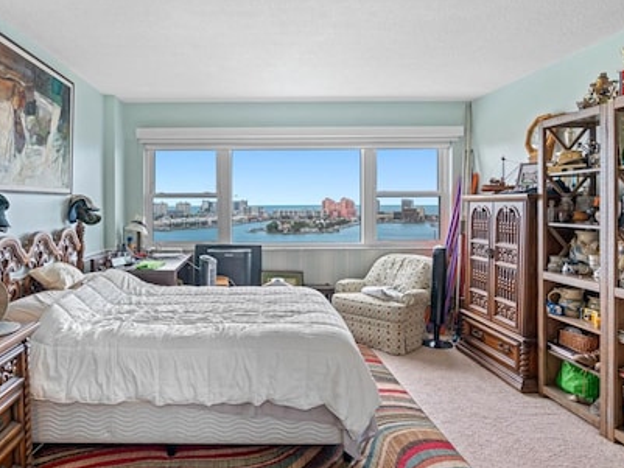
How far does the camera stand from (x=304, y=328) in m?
2.66

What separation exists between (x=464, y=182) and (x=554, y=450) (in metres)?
3.12

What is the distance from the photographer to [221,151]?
17.3 ft

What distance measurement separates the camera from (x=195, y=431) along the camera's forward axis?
2517 mm

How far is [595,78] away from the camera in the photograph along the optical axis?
12.0ft

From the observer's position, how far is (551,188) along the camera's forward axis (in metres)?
3.75

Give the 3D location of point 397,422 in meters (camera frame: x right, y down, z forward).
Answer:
(0.51, 1.15, 3.14)

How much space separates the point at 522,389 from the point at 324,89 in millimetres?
3024

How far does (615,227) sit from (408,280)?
2072mm

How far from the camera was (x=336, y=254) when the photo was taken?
18.1 ft

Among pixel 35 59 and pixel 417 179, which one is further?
pixel 417 179

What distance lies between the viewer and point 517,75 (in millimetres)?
4420

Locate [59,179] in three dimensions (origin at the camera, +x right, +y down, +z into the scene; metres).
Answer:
(-1.96, -0.42, 3.48)

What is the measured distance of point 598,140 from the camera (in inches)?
137

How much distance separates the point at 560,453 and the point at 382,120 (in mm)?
3529

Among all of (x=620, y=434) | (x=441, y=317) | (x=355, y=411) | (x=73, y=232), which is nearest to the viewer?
(x=355, y=411)

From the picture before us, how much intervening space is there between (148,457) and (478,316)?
3.08 m

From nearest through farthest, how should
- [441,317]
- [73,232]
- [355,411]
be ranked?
[355,411], [73,232], [441,317]

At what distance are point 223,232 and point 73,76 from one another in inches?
90.6

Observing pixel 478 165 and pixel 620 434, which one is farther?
pixel 478 165

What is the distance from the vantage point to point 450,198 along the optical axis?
5.64 meters

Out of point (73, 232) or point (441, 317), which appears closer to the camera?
point (73, 232)

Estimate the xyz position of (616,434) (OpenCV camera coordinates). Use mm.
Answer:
(1717, 1136, 3091)
